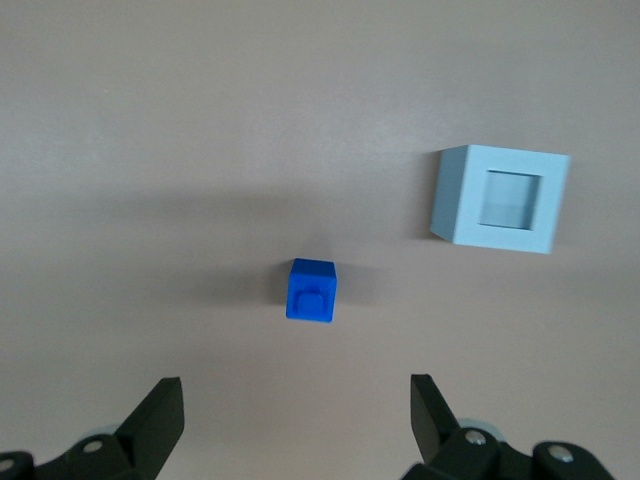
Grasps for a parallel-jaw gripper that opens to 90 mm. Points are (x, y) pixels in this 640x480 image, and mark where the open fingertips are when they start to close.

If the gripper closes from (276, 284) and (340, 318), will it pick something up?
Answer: Yes

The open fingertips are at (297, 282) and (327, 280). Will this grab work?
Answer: No

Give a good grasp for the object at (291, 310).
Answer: [[278, 288], [345, 294]]

